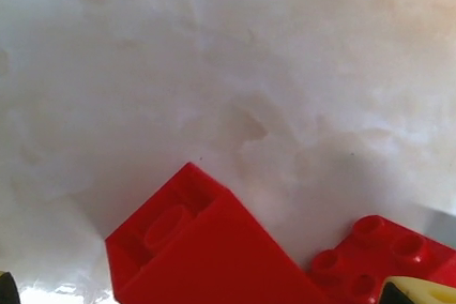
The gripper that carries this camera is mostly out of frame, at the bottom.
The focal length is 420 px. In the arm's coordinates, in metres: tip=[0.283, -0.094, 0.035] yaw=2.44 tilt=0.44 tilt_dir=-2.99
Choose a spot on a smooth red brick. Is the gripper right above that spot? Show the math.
Smooth red brick: pixel (212, 277)
Going straight down, the gripper lands at: (196, 295)
Offset right in the picture ≈ 0.002 m
Offset up in the picture ≈ 0.007 m
Picture right, in the arm's axes = (cos(yaw), sin(yaw)) = (cos(2.44), sin(2.44)) = (-0.764, 0.645)
Picture up, in the arm's axes = (-sin(yaw), cos(yaw)) = (-0.645, -0.764)
Move = offset right × picture right + offset up × picture up = 0.002 × (-0.764, 0.645) + 0.007 × (-0.645, -0.764) = (-0.006, -0.004) m
Goal = tip + move = (0.283, -0.094) + (-0.006, -0.004) = (0.277, -0.098) m
Distance to move = √((-0.006)² + (-0.004)²) = 0.007 m
Lined up (within 0.02 m)? 0.007 < 0.02, so yes
